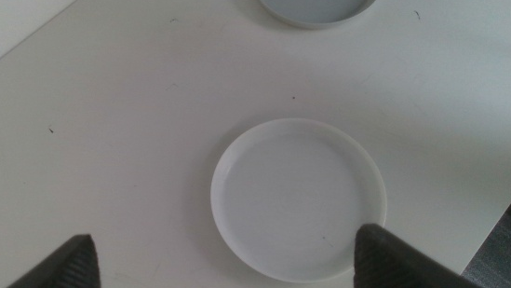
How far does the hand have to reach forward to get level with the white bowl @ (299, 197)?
~0.312 meters
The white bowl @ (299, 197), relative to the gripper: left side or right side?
right
